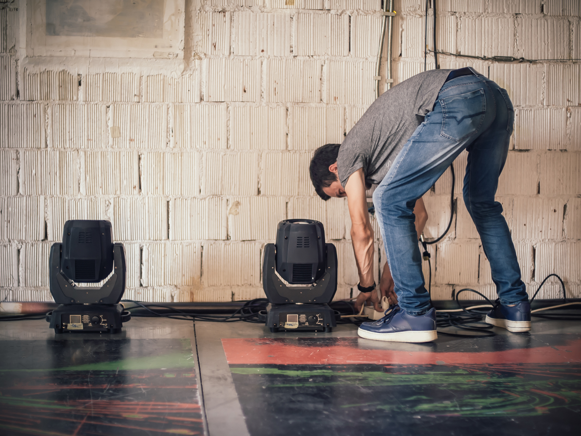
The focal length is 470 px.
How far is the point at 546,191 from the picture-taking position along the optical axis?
2831mm

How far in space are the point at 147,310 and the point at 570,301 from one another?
8.21ft

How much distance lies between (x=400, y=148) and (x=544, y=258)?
53.4 inches

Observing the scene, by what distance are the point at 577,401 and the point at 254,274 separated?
1.76 meters

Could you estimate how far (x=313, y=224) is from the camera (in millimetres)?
2285

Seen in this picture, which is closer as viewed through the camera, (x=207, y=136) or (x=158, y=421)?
(x=158, y=421)

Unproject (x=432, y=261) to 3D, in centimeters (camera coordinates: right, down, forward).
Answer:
(85, 26, 283)

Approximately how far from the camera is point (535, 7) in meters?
2.78

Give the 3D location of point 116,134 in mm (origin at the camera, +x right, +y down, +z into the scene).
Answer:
(-980, -471, 2693)

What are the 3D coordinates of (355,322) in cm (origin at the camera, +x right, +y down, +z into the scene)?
(34, 55, 248)

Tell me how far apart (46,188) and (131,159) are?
49 centimetres

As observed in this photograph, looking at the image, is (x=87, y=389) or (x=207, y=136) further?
(x=207, y=136)

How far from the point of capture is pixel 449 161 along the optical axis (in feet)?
6.41

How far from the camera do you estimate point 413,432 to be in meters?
1.21

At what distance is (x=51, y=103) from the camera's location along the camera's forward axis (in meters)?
2.67

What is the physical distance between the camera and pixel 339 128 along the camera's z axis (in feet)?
9.05

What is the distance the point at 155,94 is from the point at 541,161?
2312 mm

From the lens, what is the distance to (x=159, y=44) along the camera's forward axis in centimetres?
267

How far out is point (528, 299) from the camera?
2275mm

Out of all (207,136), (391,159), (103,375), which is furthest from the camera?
(207,136)

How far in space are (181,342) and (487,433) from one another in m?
1.32

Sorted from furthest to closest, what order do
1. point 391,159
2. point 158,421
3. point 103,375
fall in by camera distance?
1. point 391,159
2. point 103,375
3. point 158,421

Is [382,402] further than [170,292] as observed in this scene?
No
